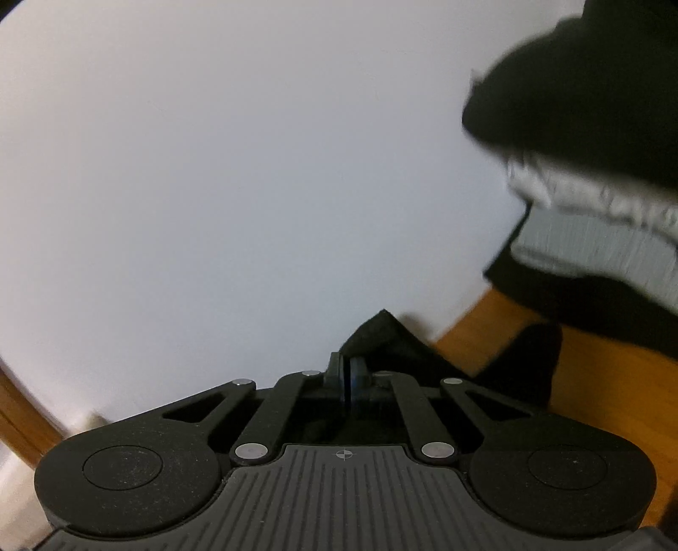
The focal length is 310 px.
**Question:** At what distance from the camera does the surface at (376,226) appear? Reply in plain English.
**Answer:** Estimated at 17.0 cm.

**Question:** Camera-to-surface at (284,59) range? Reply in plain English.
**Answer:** Approximately 12.8 cm.

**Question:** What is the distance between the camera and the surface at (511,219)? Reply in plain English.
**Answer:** Somewhere near 20.5 cm.

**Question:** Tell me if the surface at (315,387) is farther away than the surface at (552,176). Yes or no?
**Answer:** no

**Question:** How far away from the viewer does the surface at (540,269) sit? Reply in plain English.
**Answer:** It's 17.5 cm away.

